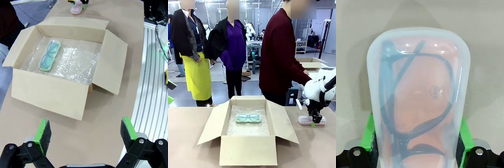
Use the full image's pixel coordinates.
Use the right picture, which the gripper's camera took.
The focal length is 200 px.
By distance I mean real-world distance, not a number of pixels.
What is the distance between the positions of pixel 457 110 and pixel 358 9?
9.7cm

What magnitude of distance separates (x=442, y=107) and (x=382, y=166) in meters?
0.061

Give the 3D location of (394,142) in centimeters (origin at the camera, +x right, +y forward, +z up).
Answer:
(-1.7, 12.4, -3.9)

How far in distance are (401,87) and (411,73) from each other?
0.011 metres

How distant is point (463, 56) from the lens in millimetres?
115

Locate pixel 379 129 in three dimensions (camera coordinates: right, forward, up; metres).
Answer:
(-0.026, 0.121, -0.029)

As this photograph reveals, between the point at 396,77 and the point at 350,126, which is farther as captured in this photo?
the point at 350,126

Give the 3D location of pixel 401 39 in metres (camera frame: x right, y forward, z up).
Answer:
(-0.010, 0.112, 0.026)

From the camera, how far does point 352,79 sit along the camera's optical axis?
0.478 feet

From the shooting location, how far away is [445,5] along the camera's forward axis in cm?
12.4

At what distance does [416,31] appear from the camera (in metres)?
0.112

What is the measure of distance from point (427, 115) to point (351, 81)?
0.067m

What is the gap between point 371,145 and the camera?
0.111 metres

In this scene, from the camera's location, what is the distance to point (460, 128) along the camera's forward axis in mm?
129

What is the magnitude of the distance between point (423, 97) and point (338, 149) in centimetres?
11.1

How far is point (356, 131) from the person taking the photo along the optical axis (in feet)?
0.530

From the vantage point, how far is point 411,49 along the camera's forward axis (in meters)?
0.113

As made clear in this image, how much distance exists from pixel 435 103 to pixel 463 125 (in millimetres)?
30

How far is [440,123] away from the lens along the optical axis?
0.122 m

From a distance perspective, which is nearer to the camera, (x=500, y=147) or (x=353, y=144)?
(x=353, y=144)
